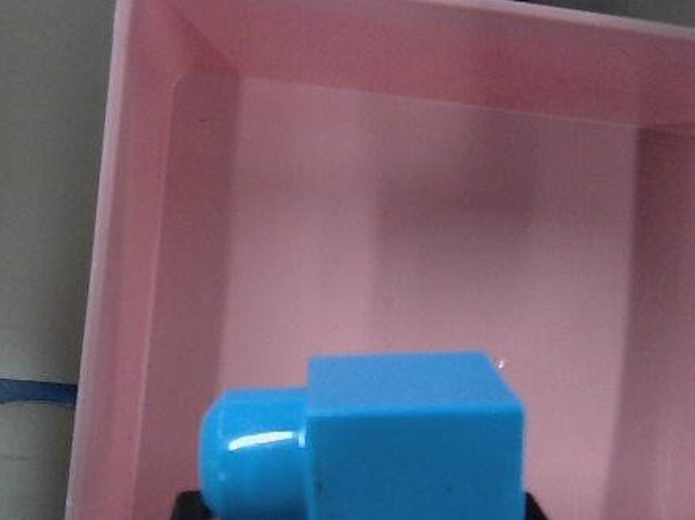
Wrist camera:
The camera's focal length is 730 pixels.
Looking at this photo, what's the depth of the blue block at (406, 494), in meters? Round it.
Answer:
Somewhere near 0.13 m.
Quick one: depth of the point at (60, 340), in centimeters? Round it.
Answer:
30 cm from the camera.
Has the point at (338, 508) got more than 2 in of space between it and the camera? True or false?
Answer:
True.
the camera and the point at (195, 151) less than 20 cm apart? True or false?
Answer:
False.
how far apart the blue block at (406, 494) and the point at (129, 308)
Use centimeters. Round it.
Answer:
That's roughly 16 cm.
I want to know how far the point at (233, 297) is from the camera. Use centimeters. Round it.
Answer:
31 cm from the camera.
